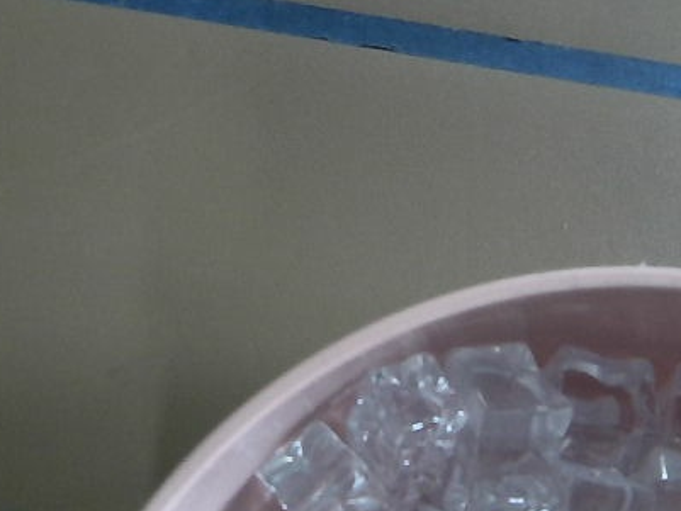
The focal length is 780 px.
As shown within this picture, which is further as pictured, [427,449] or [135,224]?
[135,224]

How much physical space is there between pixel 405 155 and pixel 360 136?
0.56 inches

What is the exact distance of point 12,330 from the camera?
23.3 centimetres

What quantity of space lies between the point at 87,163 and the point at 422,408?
0.13 meters

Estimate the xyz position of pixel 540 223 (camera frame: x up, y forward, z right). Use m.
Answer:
(0.009, 0.227, 0.059)

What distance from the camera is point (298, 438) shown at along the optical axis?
0.573 feet

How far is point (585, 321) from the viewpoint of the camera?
6.41 inches

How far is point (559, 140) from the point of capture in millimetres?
227

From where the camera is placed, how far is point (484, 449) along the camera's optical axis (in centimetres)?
17.6

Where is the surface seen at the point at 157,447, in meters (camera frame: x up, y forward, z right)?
(-0.055, 0.230, -0.052)

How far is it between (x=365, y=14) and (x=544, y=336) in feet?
0.37

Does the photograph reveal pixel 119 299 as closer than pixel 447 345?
No

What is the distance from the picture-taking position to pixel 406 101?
230 millimetres

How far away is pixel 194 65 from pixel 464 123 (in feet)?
0.27

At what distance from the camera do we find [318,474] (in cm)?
17.6

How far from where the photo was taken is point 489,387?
17.7 centimetres

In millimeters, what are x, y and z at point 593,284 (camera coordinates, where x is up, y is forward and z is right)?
(-5, 131, 43)

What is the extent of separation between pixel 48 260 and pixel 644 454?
17.0 centimetres

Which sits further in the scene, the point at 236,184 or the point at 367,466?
the point at 236,184

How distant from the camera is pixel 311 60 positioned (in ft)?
0.76
